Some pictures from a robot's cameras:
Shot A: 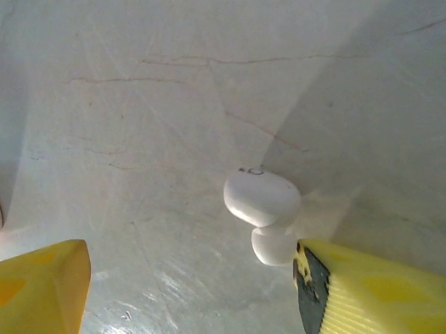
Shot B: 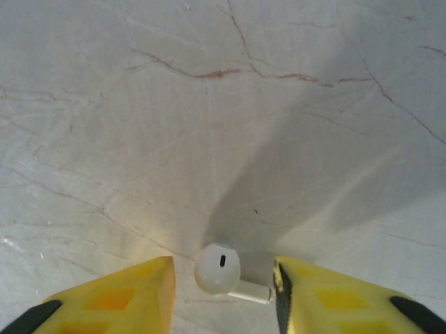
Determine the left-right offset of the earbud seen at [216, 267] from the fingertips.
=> 0.1 inches left, roughly.
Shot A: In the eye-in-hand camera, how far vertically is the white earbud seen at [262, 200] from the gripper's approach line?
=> A correction of 0.6 inches up.
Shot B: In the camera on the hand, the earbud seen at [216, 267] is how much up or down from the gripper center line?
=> Approximately 0.2 inches up.
